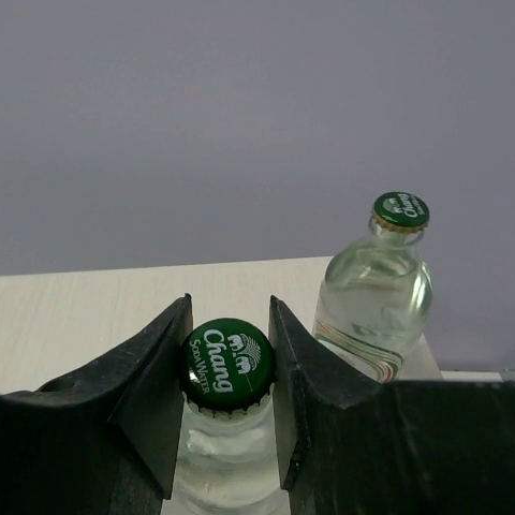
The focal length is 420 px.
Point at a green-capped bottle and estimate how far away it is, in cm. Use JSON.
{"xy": [376, 290], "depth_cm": 22.7}
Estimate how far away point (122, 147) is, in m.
0.443
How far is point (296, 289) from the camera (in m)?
0.393
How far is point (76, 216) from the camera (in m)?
0.511
